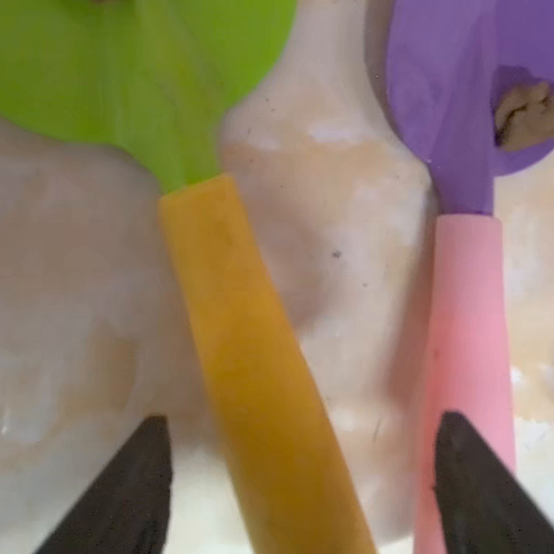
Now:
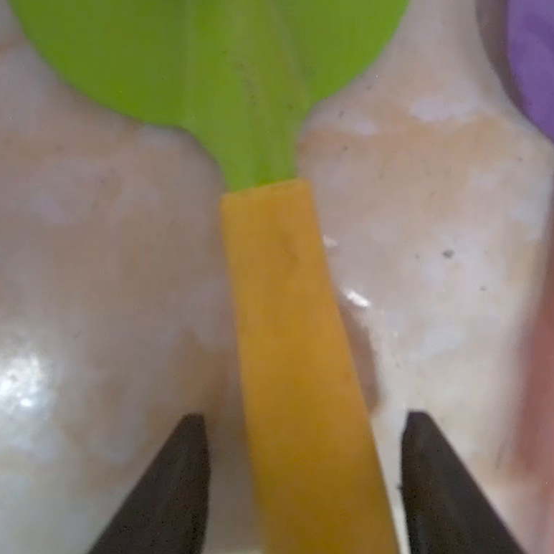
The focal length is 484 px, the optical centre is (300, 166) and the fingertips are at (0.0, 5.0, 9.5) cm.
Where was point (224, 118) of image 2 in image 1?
[147, 130]
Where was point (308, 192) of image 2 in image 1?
[234, 186]
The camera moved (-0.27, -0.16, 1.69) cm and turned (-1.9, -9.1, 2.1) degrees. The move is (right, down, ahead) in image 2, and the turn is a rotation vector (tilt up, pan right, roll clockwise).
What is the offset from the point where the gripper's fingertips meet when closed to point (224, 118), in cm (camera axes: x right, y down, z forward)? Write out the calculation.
Same point in image 1: (147, 130)
Lens distortion: small
Without the rotation = (147, 130) rotated by (1.9, 9.1, -2.1) degrees = (226, 119)
Shift in x = 226 − 224 = 2 px, too small to triangulate
Depth ≈ 8.7 cm
Right of the camera = (x − centre x) × depth ÷ focal length = (224 − 300) × 8.7 ÷ 484 = -1.4 cm
Down from the camera = (y − centre y) × depth ÷ focal length = (118 − 166) × 8.7 ÷ 484 = -0.9 cm
From the fingertips = (right, down, depth) − fingertips = (-1.4, -0.9, 8.7) − (0.0, 5.0, 9.5) = (-1.4, -5.9, -0.8) cm
Would closing now pinch that exact spot? no
